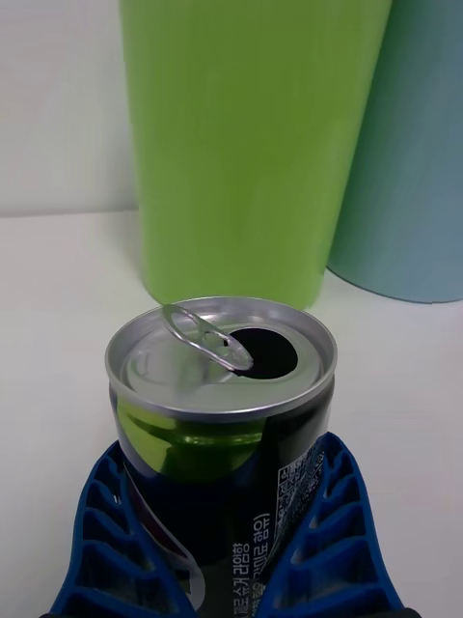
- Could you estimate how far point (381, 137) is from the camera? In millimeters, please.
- 260 millimeters.
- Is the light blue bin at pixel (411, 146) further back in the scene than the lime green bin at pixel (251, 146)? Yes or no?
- Yes.
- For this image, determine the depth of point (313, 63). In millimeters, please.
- 177 millimeters.
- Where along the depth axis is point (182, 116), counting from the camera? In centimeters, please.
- 19.5 centimeters.
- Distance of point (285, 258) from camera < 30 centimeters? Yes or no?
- Yes.
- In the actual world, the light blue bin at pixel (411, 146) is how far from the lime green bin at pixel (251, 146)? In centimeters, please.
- 12.4 centimeters.
